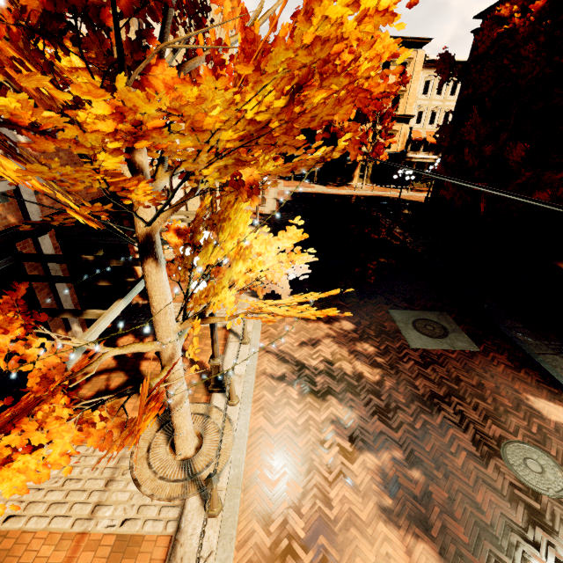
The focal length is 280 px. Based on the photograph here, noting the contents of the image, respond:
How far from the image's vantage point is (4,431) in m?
2.32

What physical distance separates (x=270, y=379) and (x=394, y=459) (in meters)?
3.06

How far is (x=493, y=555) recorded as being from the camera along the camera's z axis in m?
4.15

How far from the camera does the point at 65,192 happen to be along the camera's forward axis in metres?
2.46

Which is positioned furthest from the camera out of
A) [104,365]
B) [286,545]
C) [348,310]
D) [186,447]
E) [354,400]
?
[348,310]

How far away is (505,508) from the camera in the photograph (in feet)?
15.4

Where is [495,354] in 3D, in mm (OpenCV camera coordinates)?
(6183, 2120, 8125)

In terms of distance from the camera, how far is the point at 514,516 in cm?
460

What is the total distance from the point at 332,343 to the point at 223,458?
431 centimetres

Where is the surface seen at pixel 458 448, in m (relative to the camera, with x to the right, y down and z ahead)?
(3.52, 3.31, 5.59)

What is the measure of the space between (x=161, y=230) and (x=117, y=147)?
646cm

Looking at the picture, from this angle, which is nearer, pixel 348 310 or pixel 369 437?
pixel 369 437

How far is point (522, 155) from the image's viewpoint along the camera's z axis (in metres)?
8.19

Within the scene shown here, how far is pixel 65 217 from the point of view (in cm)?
221

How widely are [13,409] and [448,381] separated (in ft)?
26.8

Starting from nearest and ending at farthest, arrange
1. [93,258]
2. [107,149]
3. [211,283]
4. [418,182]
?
[107,149] < [211,283] < [93,258] < [418,182]

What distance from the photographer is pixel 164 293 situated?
3447 mm

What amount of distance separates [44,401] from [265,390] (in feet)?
15.4

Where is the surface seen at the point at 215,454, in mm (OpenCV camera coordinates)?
(-1212, 3154, 5137)

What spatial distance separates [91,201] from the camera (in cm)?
779

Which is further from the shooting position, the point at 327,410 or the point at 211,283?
the point at 327,410

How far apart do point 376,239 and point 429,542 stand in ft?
48.5
